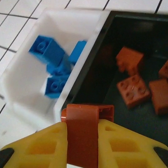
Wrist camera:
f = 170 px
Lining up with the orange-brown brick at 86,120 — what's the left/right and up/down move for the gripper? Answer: 0.2 cm to the right and 1.3 cm up
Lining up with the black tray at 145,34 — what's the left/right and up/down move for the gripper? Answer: 8.2 cm to the right and 1.9 cm up
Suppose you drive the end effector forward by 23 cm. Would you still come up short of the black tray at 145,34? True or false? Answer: false
